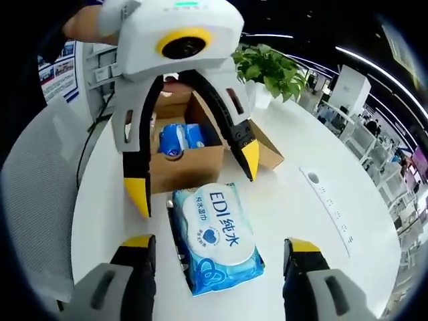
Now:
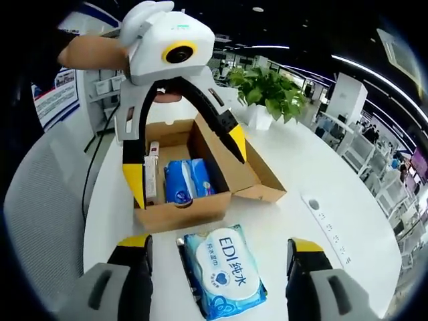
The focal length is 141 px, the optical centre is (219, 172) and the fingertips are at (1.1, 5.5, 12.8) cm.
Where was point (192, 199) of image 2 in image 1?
[183, 151]
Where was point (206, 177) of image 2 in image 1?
[201, 138]
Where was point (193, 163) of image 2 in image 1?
[188, 127]
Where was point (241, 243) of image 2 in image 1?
[235, 201]
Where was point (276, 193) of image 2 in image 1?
[273, 158]
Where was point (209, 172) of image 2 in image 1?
[204, 135]
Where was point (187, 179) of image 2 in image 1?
[181, 139]
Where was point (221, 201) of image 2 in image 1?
[213, 156]
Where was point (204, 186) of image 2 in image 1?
[198, 145]
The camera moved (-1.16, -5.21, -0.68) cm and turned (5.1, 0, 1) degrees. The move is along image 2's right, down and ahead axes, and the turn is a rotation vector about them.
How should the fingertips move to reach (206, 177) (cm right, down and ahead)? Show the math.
Same point in image 1: (201, 138)
Lens distortion: small
Without the rotation = (201, 138) rotated by (-5.1, 0, -1) degrees = (201, 151)
Shift in y = 151 - 177 = -26 px
Pixels from centre = 151 - 172 = -21 px
Depth = (focal length * move down - pixels from centre * move ahead) / shift = (141 * (-5.21) - (-21) * (-0.68)) / (-26) = (-734.61 - 14.28) / (-26) = -748.89 / (-26) = 28.8 cm
Right of the camera = (x - centre x) * depth / focal length = (206 - 219) * 28.8 / 141 = -2.7 cm
Down from the camera = (y - centre y) * depth / focal length = (177 - 172) * 28.8 / 141 = 1.0 cm
From the fingertips = (right, down, depth) - fingertips = (-2.7, 1.0, 28.8) - (1.1, 5.5, 12.8) = (-3.8, -4.5, 16.0) cm
Is that point where the fingertips would close? no
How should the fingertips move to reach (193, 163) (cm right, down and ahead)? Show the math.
Same point in image 1: (188, 127)
Lens distortion: too large to triangulate
Depth by eye ~ 30.8 cm
Right of the camera = (x - centre x) * depth / focal length = (193 - 219) * 30.8 / 141 = -5.7 cm
Down from the camera = (y - centre y) * depth / focal length = (163 - 172) * 30.8 / 141 = -2.0 cm
From the fingertips = (right, down, depth) - fingertips = (-5.7, -2.0, 30.8) - (1.1, 5.5, 12.8) = (-6.8, -7.5, 18.0) cm
Is that point where the fingertips would close? no
